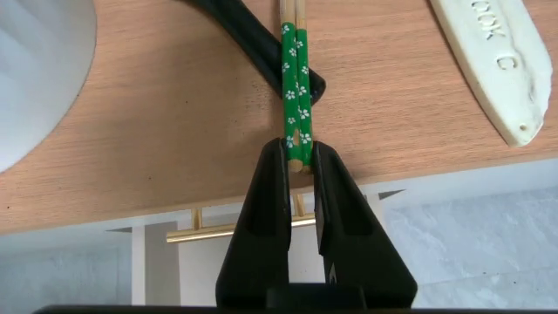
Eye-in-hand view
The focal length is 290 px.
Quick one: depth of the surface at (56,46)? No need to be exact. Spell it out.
Fourteen centimetres.

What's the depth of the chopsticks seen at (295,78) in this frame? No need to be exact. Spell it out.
Fifteen centimetres.

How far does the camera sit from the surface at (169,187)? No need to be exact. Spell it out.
Fifteen centimetres.

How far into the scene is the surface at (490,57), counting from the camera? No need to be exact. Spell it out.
Sixteen centimetres.

